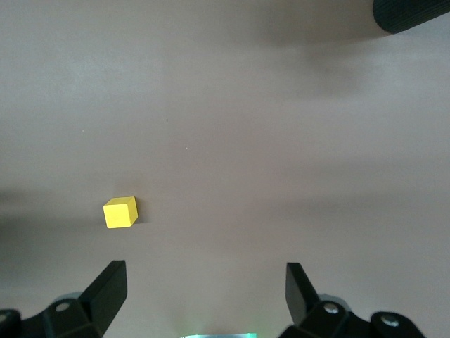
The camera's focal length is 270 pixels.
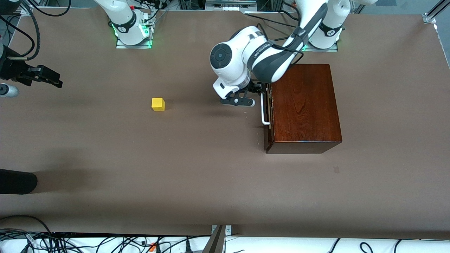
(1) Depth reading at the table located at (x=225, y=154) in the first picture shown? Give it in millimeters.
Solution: Approximately 567 mm
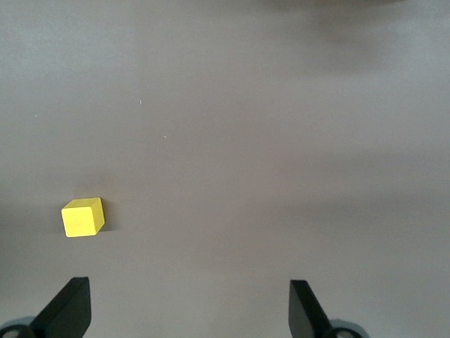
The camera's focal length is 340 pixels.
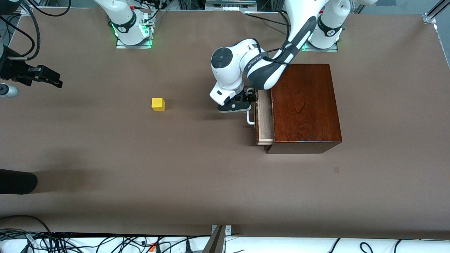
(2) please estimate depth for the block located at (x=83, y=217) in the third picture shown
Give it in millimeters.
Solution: Approximately 533 mm
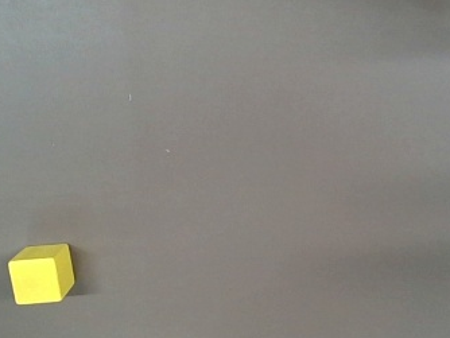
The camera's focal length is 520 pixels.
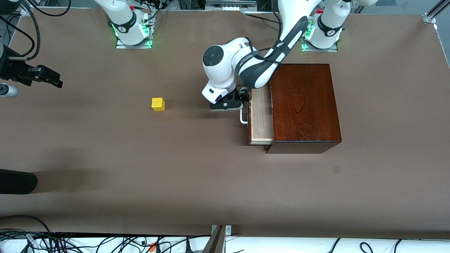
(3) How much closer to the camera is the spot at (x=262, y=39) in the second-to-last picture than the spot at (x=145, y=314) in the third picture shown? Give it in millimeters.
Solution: 91 mm
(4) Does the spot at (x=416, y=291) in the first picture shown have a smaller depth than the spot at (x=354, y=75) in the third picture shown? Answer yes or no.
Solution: No
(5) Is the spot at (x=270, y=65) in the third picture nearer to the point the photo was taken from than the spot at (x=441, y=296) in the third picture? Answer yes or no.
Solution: Yes
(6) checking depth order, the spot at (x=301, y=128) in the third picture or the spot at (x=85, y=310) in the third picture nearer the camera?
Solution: The spot at (x=85, y=310) in the third picture
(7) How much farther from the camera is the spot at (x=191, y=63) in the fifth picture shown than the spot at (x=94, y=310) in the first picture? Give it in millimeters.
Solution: 436 mm
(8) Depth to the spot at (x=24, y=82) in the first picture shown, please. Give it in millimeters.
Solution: Approximately 531 mm
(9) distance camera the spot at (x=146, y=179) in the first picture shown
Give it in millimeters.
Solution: Approximately 577 mm
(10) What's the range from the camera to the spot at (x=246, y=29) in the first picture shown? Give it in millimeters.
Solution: Approximately 515 mm
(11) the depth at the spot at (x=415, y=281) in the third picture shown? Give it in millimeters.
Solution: Approximately 639 mm
